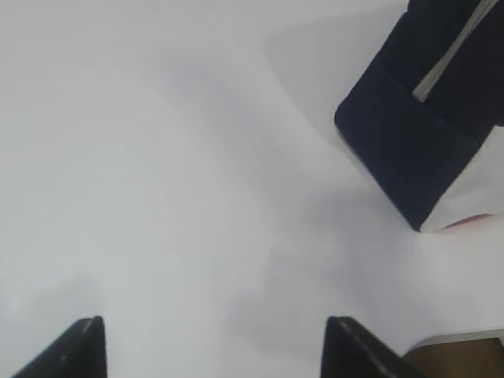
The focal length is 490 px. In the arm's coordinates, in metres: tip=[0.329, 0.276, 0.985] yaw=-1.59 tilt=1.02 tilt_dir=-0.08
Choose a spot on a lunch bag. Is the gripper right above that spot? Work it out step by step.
Lunch bag: at (425, 130)
Where the gripper would land: below the picture
Offset right in the picture ≈ 0.172 m
Offset up in the picture ≈ 0.231 m
Picture right, in the arm's axes = (cos(yaw), sin(yaw)) = (cos(-1.59), sin(-1.59)) = (-0.019, -1.000)
Picture up, in the arm's axes = (-sin(yaw), cos(yaw)) = (1.000, -0.019)
Move = offset right × picture right + offset up × picture up = 0.172 × (-0.019, -1.000) + 0.231 × (1.000, -0.019) = (0.228, -0.176) m
Target = tip + move = (0.329, 0.276) + (0.228, -0.176) = (0.557, 0.100) m
Length of the move = √(0.228² + (-0.176)²) = 0.288 m
Lined up (within 0.02 m)? 0.288 ≥ 0.02, so no
